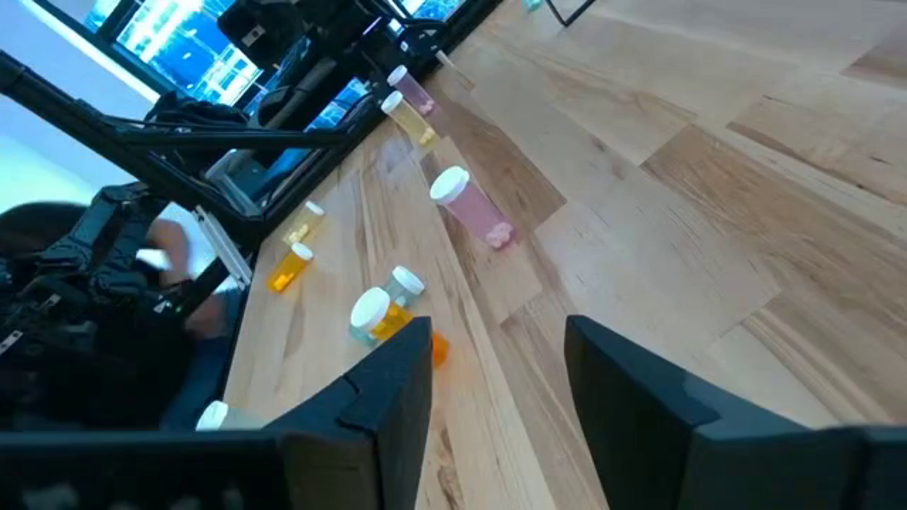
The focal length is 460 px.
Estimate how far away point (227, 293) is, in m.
0.71
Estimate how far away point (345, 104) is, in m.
0.83
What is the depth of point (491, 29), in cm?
60.2
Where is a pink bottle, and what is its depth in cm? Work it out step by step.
Position in the image: (455, 191)
Edges: (462, 223), (485, 196)
Size in pixels = sqrt((485 - 462)^2 + (223 - 196)^2) = 35 px
Actual size: about 2.3 cm
Depth = focal length * actual size / size in pixels = 460 * 2.3 / 35 = 30.2 cm
